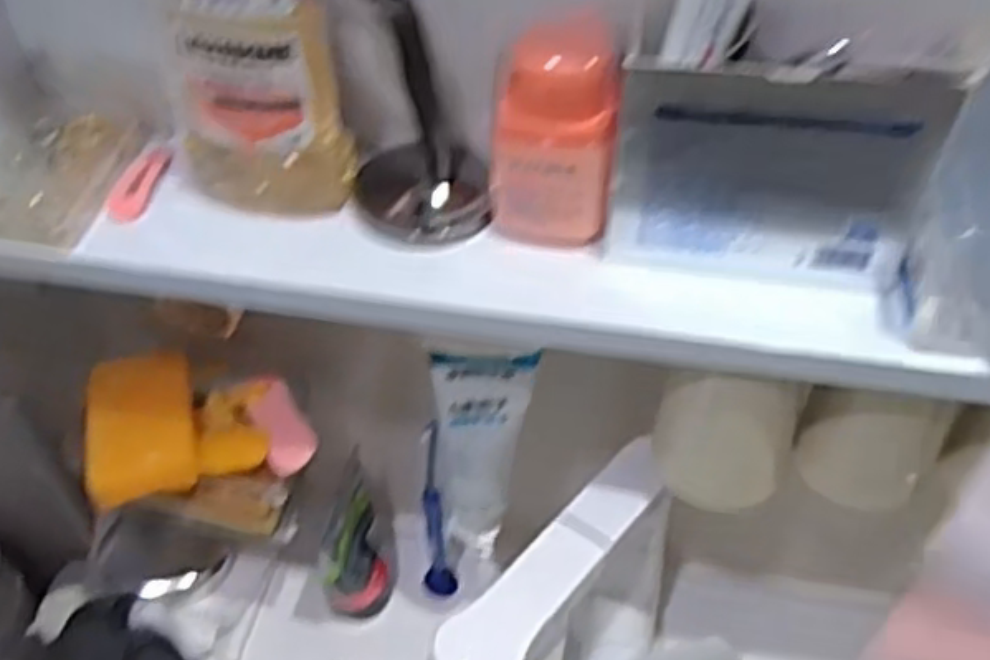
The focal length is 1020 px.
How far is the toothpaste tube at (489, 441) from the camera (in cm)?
53.7
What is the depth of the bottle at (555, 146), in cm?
43.2
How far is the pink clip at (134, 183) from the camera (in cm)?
48.6
